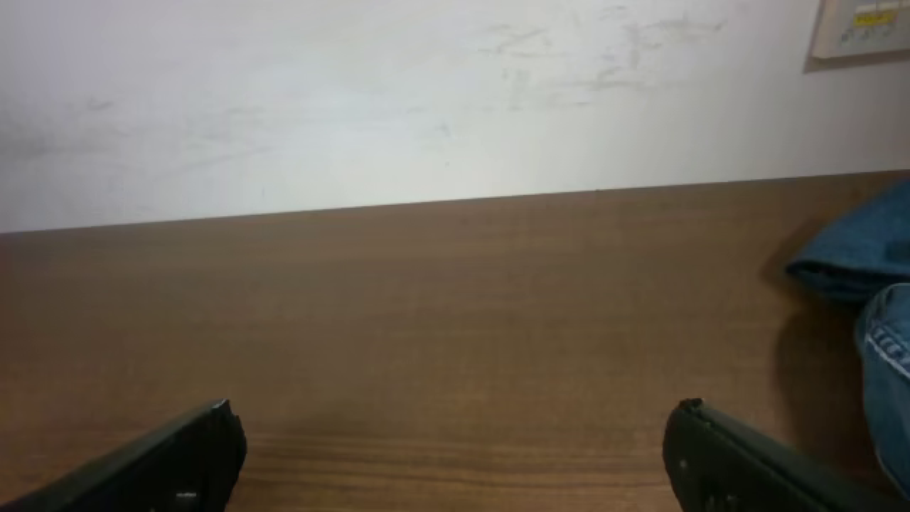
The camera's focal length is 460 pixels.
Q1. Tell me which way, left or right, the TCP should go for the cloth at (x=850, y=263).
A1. right

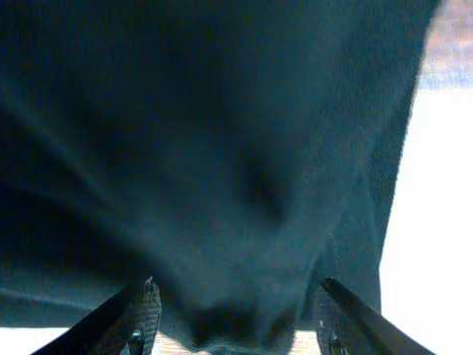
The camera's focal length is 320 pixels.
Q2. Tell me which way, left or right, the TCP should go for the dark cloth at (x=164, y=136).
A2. left

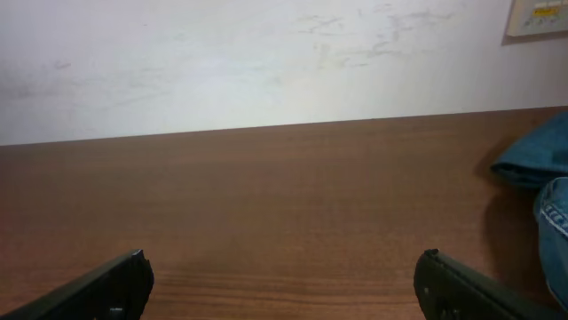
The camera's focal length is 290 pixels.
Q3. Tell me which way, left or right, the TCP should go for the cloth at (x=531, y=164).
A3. right

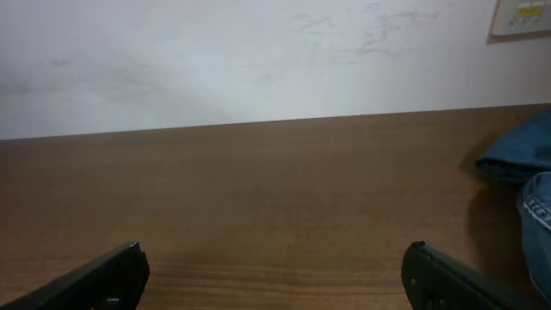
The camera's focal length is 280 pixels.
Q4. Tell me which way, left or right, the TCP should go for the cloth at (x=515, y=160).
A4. right

